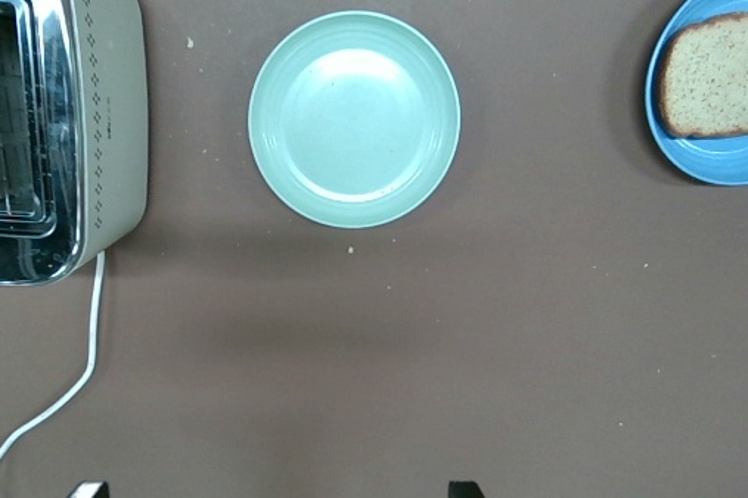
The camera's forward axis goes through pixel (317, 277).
**position of the toaster wrt camera, x right, y down, z forward, units cm?**
(-17.9, -16.4, 36.7)

